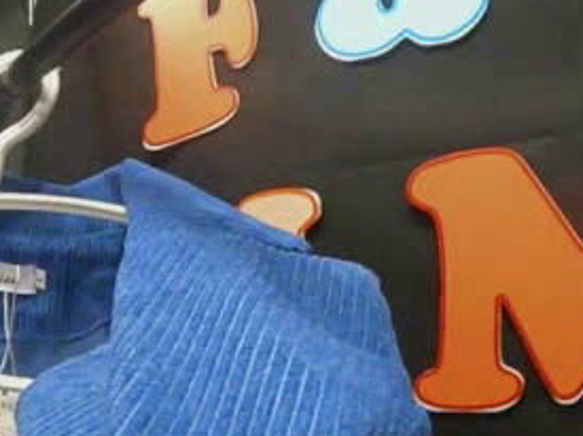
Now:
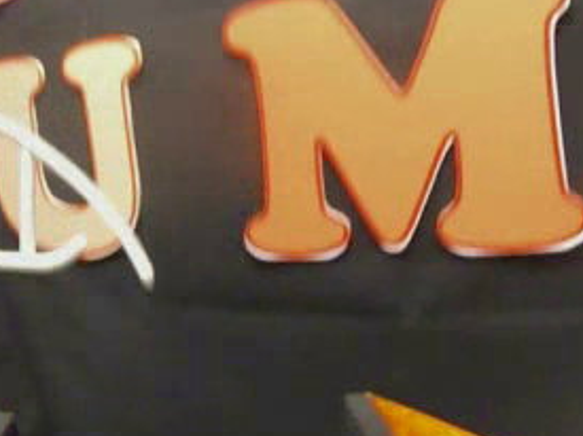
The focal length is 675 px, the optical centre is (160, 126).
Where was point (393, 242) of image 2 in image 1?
[566, 395]
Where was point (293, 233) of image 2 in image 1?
[465, 388]
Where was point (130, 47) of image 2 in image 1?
[308, 198]
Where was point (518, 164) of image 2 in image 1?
out of view
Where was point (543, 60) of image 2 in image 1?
out of view
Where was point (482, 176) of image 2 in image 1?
out of view
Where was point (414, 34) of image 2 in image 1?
out of view
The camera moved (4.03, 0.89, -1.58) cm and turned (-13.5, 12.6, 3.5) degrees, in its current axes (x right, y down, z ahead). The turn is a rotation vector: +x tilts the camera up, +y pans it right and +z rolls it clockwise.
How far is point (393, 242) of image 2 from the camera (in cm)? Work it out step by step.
In image 1: (566, 395)
Lens distortion: too large to triangulate
Estimated depth ≈ 67.3 cm
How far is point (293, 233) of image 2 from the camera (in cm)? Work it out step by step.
In image 1: (465, 388)
Lens distortion: too large to triangulate
Estimated depth ≈ 73.9 cm
